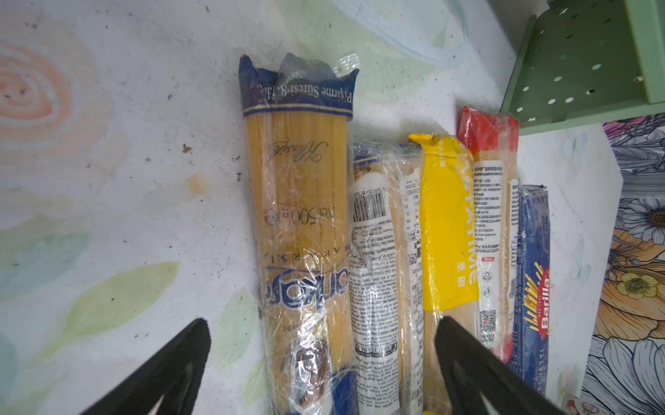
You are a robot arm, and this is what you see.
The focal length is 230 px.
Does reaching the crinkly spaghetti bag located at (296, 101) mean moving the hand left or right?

Left

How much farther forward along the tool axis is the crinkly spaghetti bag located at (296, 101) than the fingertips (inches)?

Approximately 3.3 inches

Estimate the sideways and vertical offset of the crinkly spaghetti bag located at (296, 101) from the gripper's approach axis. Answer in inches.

0.6 inches left; 2.9 inches up

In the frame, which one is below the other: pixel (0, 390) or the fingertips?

Pixel (0, 390)

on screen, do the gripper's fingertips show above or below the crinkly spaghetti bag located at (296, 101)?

Below

